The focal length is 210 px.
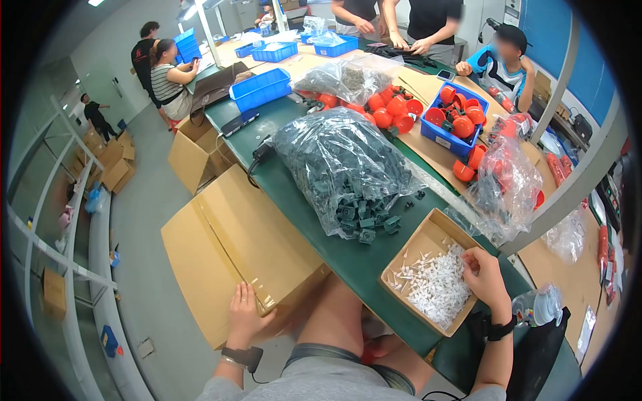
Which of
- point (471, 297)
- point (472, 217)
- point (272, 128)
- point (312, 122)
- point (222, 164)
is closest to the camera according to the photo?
point (471, 297)

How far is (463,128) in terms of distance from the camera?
439mm

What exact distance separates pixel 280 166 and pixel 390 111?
34.9cm

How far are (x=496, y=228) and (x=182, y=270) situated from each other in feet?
2.64

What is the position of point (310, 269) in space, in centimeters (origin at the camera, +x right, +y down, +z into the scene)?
(-2.8, 15.9, 46.8)

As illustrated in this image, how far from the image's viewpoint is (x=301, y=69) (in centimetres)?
92.0

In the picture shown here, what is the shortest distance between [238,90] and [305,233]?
0.74 metres

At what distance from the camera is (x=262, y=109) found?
2.332 feet

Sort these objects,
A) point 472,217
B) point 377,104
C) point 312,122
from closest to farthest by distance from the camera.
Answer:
point 472,217 < point 312,122 < point 377,104

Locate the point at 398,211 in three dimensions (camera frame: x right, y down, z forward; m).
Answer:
(0.172, 0.021, 0.441)

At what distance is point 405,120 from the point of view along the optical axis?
54.8 cm

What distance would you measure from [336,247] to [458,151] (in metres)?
0.45

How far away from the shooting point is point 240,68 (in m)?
0.85

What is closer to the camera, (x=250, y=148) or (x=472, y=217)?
(x=472, y=217)

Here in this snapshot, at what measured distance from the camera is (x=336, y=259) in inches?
15.53

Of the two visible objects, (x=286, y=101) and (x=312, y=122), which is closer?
(x=312, y=122)

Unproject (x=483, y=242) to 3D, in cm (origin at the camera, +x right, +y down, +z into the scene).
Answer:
(37.7, 9.6, 36.6)

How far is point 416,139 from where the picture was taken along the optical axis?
55.8 cm

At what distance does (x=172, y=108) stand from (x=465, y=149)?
1949mm

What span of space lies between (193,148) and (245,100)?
33.5 centimetres

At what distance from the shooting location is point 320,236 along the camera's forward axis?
42.9cm

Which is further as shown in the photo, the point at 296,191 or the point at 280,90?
the point at 280,90

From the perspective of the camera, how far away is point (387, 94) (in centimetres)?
61.2
